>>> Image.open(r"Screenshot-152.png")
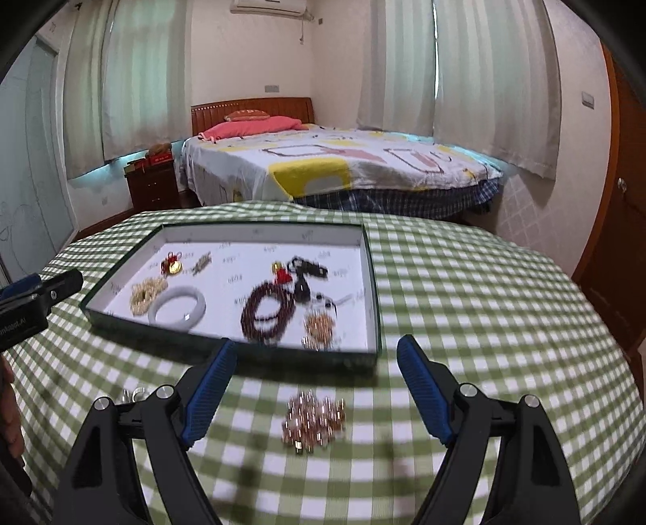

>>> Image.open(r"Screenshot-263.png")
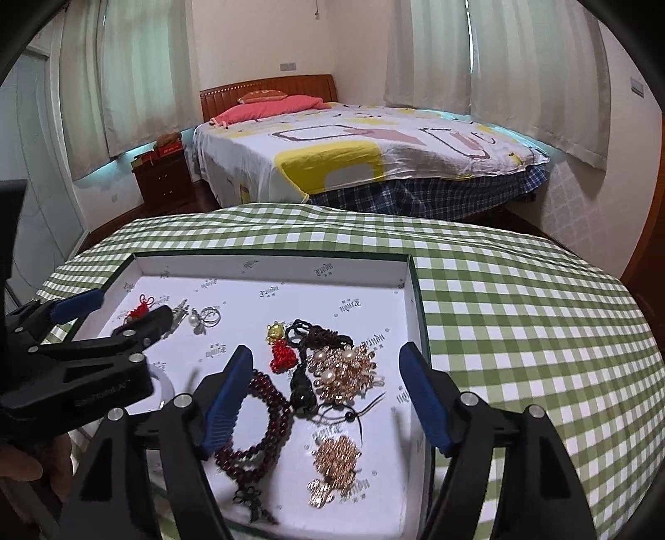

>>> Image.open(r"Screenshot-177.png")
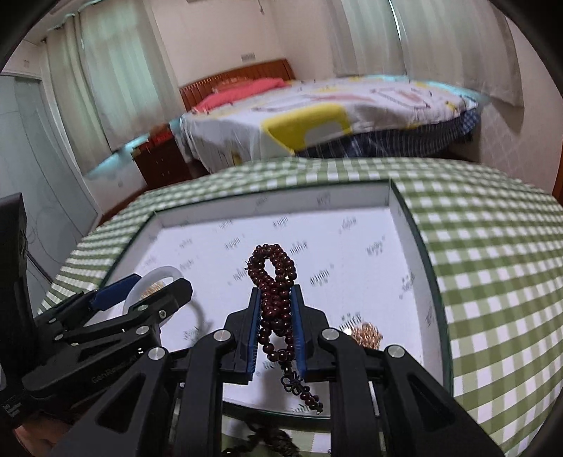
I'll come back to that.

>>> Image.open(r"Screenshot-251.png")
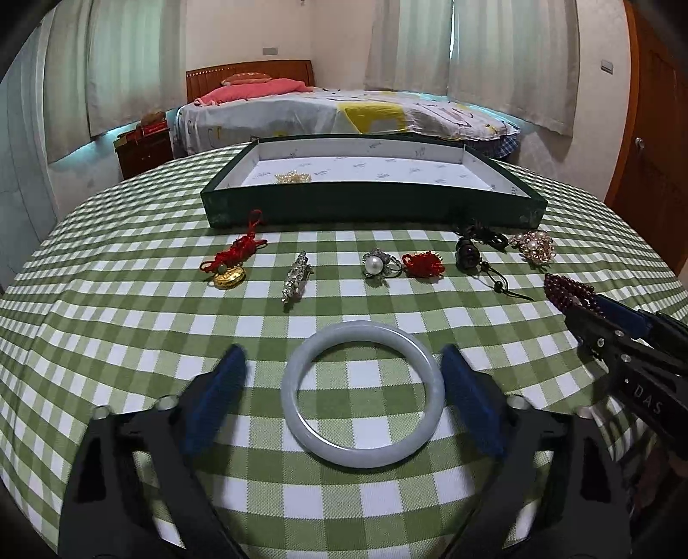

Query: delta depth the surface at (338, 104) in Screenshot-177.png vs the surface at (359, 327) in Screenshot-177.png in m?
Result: ~0.293 meters
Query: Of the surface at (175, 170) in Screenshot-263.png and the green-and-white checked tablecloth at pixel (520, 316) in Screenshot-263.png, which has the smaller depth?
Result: The green-and-white checked tablecloth at pixel (520, 316) in Screenshot-263.png
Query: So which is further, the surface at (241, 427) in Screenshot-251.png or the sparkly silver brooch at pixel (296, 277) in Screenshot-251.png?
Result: The sparkly silver brooch at pixel (296, 277) in Screenshot-251.png
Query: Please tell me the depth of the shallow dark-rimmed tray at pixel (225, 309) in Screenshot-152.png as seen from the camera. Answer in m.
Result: ~0.241 meters
